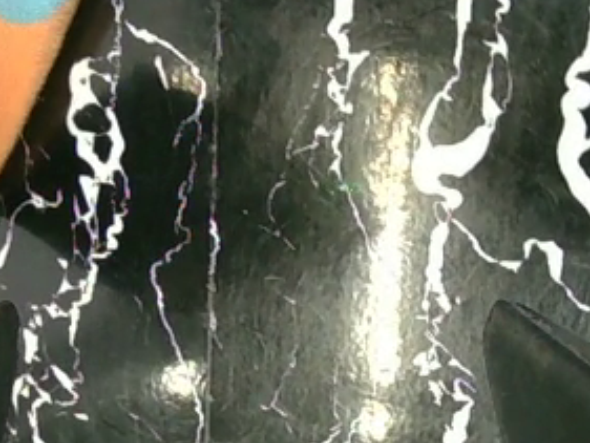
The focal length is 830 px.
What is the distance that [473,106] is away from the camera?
0.739ft

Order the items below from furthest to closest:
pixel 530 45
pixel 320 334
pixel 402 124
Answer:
pixel 320 334, pixel 402 124, pixel 530 45

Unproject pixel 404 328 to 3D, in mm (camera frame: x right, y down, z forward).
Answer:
(32, 32, 248)

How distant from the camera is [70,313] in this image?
1.023ft

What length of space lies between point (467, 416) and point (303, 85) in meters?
0.109

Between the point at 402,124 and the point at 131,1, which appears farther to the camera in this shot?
the point at 131,1

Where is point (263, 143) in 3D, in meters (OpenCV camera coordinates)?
(-0.010, -0.024, 0.258)

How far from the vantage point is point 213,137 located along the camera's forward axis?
26.6 centimetres

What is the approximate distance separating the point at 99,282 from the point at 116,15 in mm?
97

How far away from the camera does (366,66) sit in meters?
0.237

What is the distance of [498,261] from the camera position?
23.0 cm

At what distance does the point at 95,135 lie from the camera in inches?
11.39

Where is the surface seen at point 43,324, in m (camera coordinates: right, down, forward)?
(-0.099, 0.041, 0.320)

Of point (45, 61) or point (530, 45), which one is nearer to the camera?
point (530, 45)

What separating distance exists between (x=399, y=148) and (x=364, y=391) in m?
0.077

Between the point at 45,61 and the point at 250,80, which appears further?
the point at 45,61

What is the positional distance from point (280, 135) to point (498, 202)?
0.069 metres

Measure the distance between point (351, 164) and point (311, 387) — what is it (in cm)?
7.5

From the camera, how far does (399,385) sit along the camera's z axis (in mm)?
252

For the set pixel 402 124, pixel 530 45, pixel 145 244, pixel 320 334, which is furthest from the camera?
pixel 145 244

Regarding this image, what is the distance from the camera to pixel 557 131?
216mm

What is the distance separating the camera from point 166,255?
0.285m

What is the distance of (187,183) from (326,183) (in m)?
0.051
